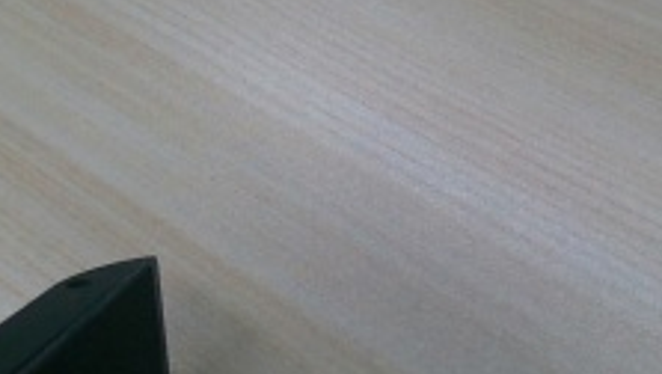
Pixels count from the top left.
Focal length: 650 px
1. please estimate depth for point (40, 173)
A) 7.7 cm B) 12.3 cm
B) 12.3 cm
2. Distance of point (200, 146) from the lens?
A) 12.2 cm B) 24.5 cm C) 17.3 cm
A) 12.2 cm
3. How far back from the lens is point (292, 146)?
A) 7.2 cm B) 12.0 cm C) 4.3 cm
B) 12.0 cm
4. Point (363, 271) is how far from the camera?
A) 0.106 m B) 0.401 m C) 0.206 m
A) 0.106 m
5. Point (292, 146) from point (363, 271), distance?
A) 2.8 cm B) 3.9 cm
A) 2.8 cm
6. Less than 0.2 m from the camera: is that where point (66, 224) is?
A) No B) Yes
B) Yes
